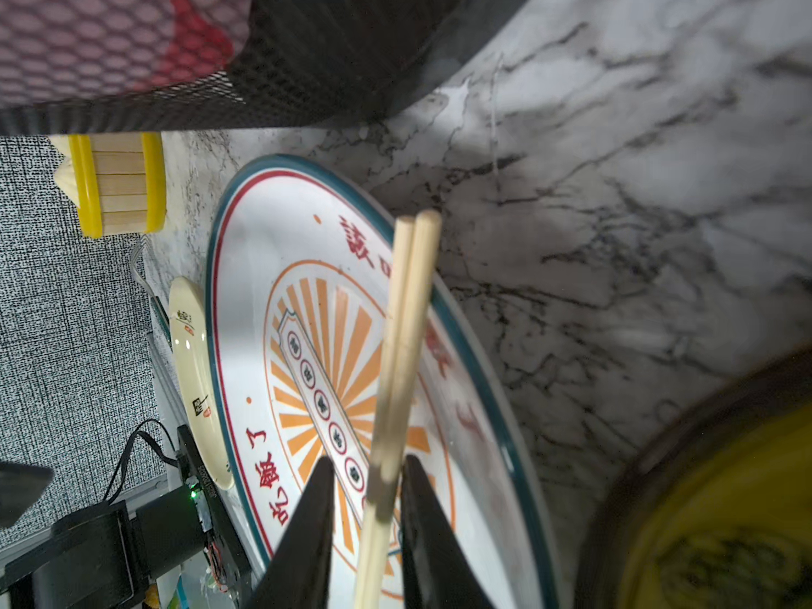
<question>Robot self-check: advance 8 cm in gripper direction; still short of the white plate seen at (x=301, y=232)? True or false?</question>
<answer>false</answer>
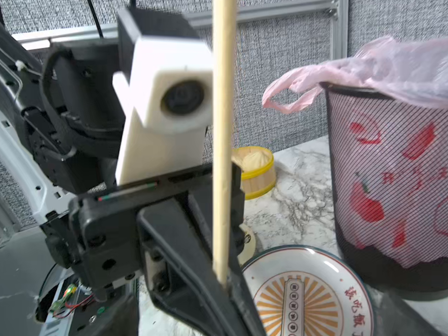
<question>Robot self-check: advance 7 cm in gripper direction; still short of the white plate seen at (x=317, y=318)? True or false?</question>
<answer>true</answer>
